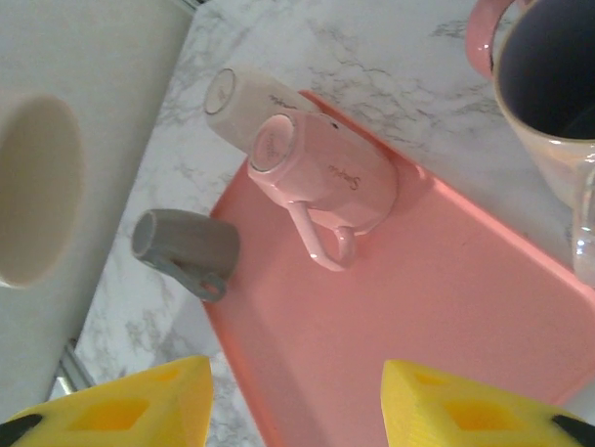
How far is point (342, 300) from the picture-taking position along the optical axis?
1.102 feet

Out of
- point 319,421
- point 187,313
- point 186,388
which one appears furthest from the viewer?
point 187,313

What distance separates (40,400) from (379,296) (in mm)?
750

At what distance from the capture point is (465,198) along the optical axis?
0.912 ft

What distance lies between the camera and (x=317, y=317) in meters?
0.35

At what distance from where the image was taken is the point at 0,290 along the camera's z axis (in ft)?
2.13

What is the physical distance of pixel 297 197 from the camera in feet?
0.94

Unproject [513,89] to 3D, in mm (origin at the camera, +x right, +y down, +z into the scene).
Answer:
(104, -65, 185)

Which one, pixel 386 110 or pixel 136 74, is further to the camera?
pixel 136 74

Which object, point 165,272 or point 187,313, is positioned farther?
point 187,313

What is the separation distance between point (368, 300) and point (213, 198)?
0.948 feet

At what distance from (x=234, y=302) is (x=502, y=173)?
29.5cm

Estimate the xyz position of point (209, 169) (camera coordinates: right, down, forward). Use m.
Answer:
(-0.127, -0.077, 0.553)

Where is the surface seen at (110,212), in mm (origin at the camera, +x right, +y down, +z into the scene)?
(-368, -21, 753)

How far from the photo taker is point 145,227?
0.41 m

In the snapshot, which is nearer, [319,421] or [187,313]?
[319,421]

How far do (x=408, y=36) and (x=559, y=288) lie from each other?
26.5 centimetres

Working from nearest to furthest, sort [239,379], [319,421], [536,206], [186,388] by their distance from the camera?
[186,388] → [536,206] → [319,421] → [239,379]

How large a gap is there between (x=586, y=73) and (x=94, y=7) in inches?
30.01

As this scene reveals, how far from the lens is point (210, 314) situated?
0.44m

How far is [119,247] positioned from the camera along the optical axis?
694mm

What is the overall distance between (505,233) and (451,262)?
4.2 centimetres

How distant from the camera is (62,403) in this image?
6.6 cm
